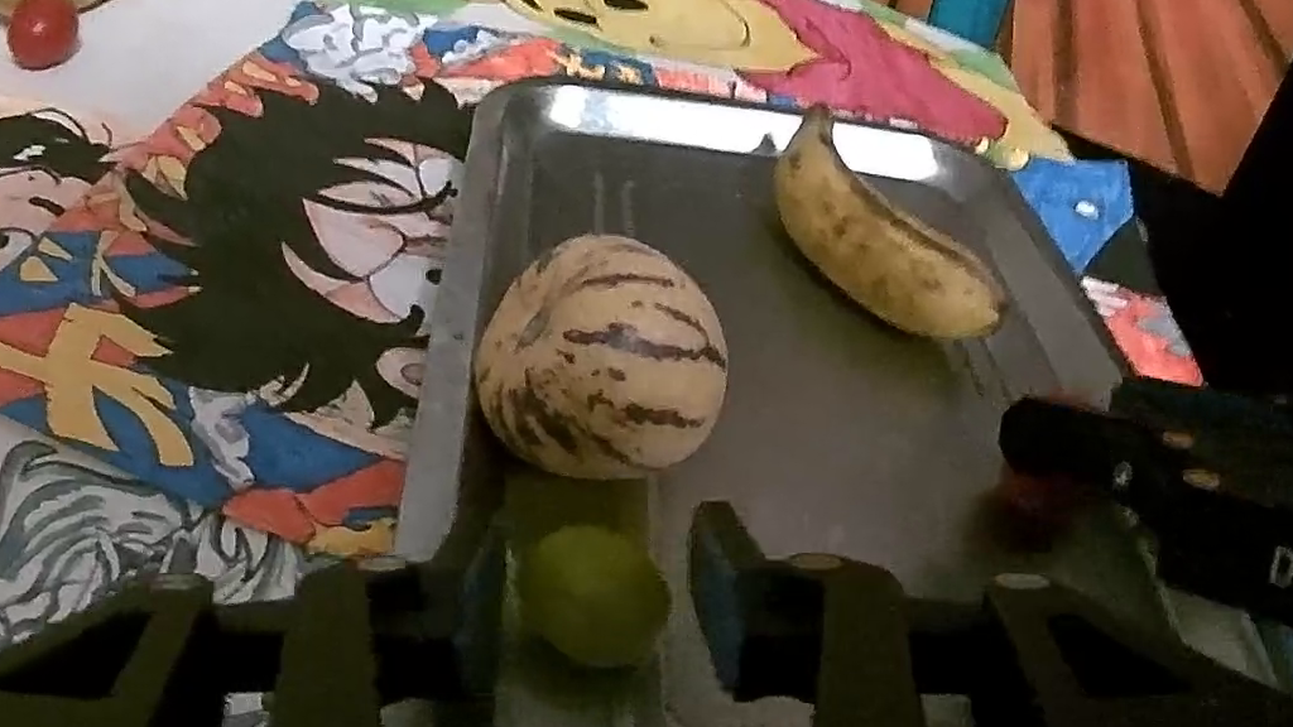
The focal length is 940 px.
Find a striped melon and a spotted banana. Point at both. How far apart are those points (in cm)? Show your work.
Striped melon: pixel (601, 352), depth ≈ 17.7 cm
Spotted banana: pixel (884, 250), depth ≈ 26.4 cm
Difference in the image plane ≈ 8.6 cm
Depth difference = 26.4 − 17.7 = 8.7 cm
Total distance = √(difference in the image plane² + depth difference²) = √(8.6² + 8.7²) = 12.2 cm
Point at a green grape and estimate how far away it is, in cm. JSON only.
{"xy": [594, 597], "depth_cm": 14.9}
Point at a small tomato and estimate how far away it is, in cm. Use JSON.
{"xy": [42, 30], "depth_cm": 29.1}
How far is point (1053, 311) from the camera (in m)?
0.28
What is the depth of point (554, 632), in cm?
15.2
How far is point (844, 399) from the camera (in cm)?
24.3
